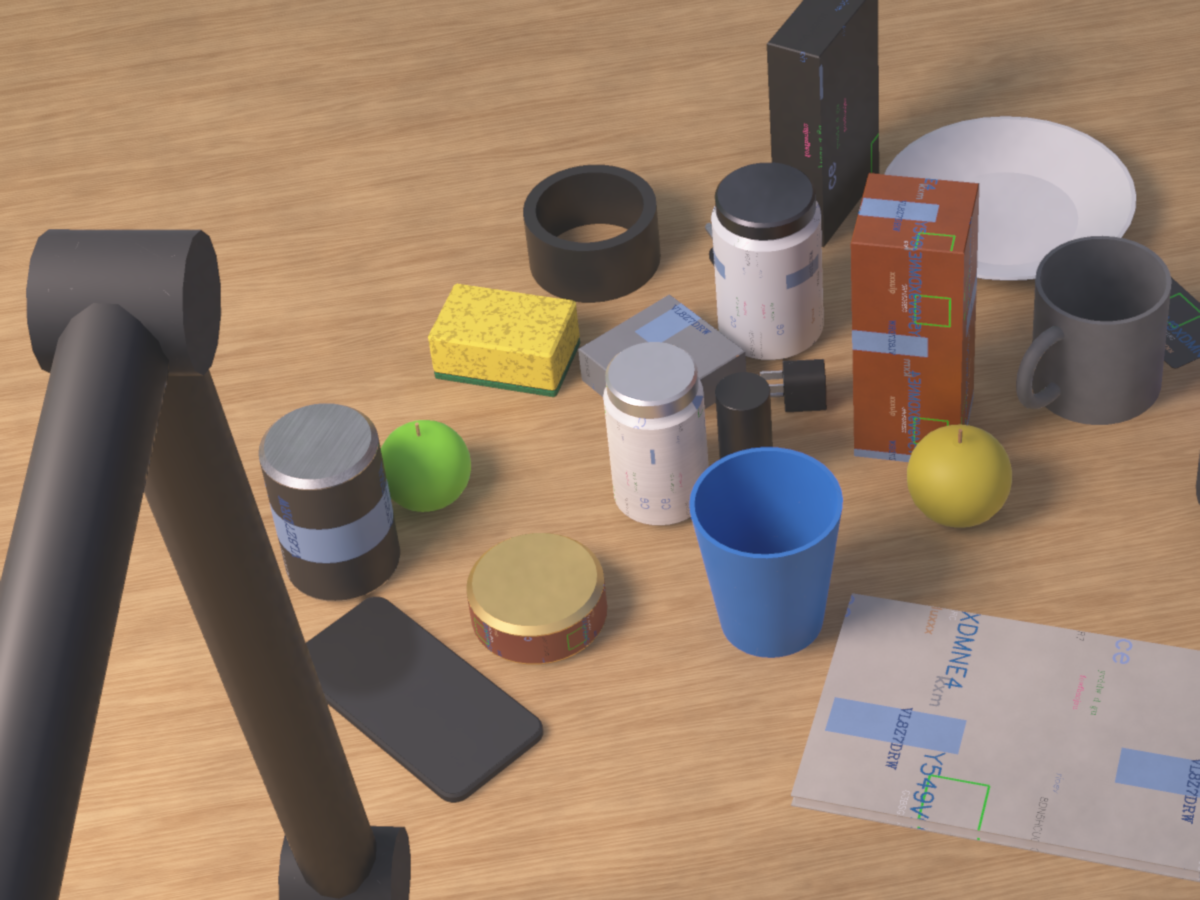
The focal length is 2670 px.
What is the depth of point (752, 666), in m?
1.619
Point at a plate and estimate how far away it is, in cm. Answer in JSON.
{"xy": [1026, 186], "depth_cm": 190.9}
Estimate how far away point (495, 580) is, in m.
1.638
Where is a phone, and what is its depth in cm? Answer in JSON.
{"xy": [420, 700], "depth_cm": 161.0}
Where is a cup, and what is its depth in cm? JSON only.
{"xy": [768, 521], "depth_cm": 163.3}
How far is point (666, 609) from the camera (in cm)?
165.7
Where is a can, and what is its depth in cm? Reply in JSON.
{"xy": [537, 598], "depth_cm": 162.4}
